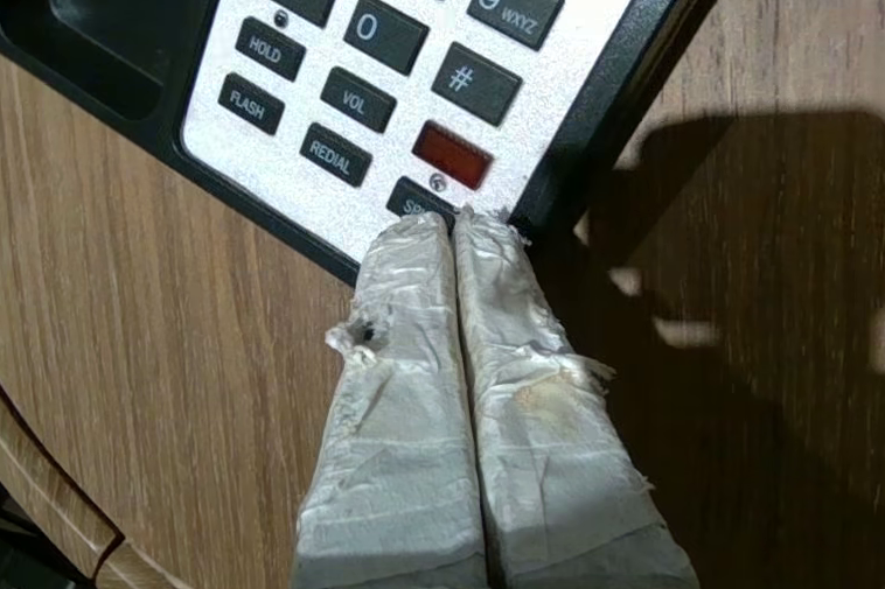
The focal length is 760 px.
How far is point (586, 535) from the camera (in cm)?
7.0
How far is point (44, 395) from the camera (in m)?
0.24
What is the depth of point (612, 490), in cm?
7.4
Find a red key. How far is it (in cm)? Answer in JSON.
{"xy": [451, 153], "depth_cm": 14.0}
